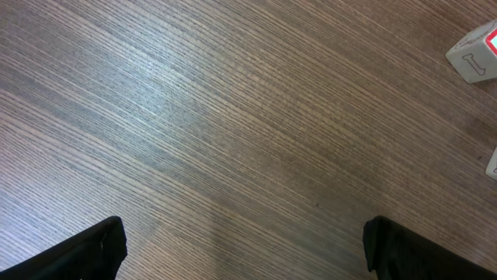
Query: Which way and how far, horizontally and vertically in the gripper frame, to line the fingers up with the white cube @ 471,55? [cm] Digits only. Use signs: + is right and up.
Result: 15.7, 4.9
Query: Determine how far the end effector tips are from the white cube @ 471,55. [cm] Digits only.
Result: 20.0
